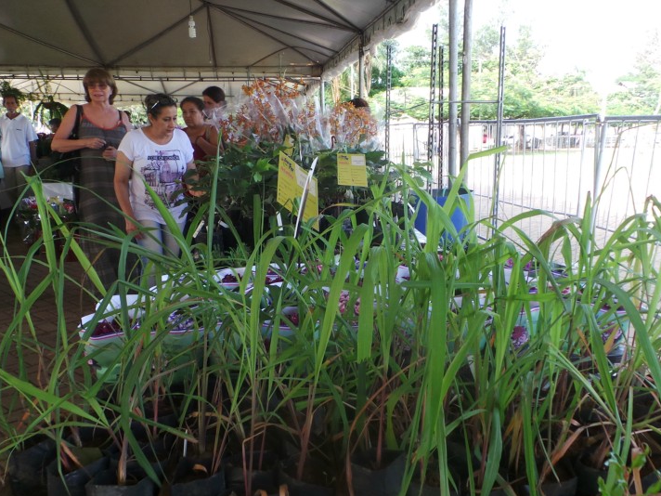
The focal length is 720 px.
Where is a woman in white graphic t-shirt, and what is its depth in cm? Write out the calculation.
Location: (154, 177)
Endpoints: (150, 252), (158, 94)
Span in pixels = √((158 − 150)² + (252 − 94)²) = 158 px
Real span ≈ 102.9 cm
Distance from the camera = focal length × real span / span in pixels = 720 × 102.9 / 158 = 468.9 cm
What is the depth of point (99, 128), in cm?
540.8
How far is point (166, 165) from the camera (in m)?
4.79
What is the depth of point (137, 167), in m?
4.69
